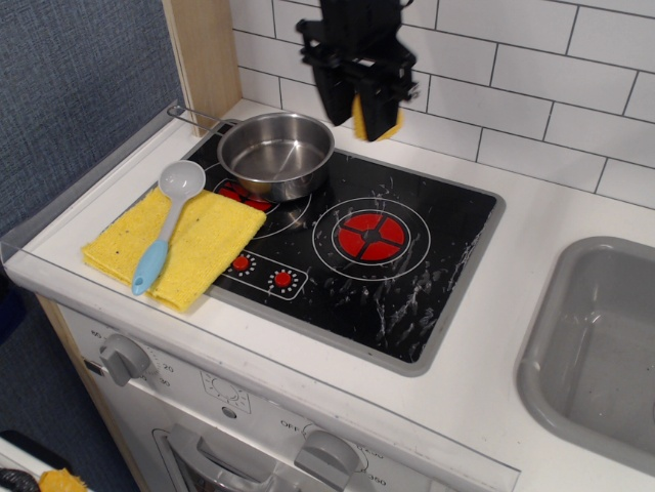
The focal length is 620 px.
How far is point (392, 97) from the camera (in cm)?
40.6
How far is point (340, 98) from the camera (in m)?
0.445
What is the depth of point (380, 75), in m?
0.393
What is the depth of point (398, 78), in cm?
39.4
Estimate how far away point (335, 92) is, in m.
0.438
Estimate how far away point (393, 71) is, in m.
0.395
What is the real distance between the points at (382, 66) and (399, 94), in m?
0.022
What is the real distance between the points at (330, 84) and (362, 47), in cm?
4.6
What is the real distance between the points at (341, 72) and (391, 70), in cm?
4.3
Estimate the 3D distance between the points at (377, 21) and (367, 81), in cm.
3.8
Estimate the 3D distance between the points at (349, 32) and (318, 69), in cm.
4.7
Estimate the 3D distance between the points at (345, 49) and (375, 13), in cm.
2.8
